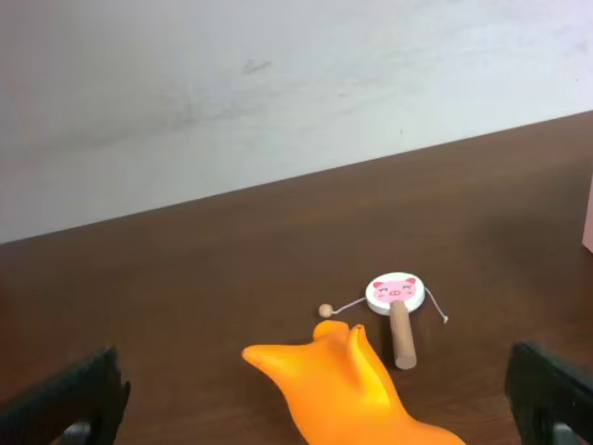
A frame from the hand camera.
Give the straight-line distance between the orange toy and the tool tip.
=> 13.9 centimetres.
